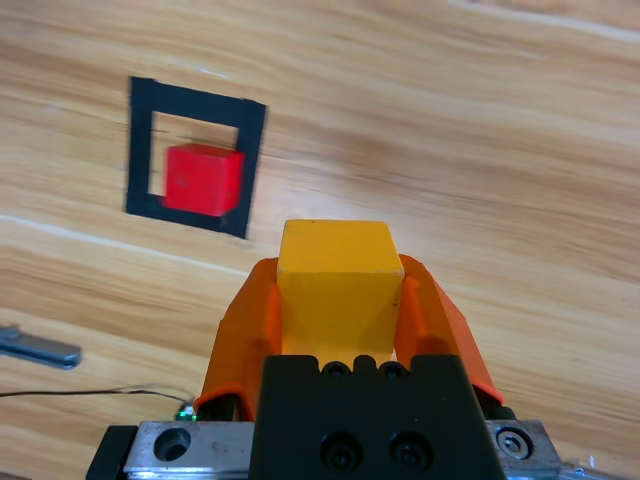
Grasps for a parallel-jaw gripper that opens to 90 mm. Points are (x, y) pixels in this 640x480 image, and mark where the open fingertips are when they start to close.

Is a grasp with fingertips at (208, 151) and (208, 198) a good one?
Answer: No

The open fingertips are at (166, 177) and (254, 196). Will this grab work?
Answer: Yes

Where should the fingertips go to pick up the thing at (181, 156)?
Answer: [[158, 168], [265, 181]]

